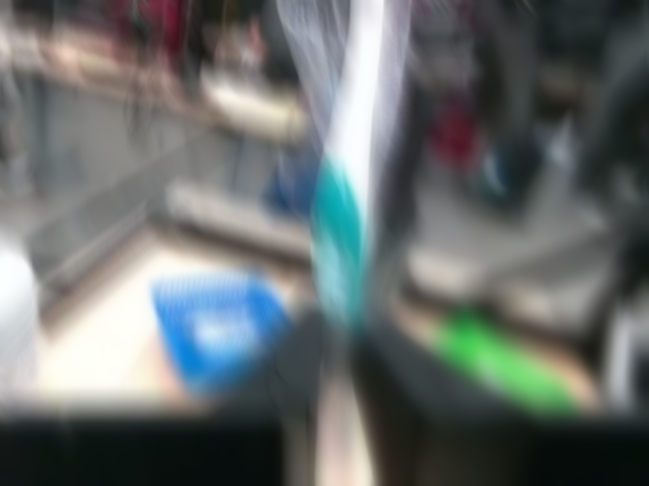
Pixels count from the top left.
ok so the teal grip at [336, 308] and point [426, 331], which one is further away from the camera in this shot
point [426, 331]
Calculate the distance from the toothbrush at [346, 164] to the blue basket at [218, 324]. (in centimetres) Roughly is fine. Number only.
49
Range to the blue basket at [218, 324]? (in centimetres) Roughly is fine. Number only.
54
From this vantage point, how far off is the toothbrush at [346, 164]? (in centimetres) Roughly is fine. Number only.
9
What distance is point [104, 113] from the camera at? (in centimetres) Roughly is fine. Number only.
394
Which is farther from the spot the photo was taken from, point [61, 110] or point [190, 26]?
point [190, 26]
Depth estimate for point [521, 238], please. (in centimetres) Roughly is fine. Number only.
367
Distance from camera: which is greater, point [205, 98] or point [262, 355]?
point [205, 98]
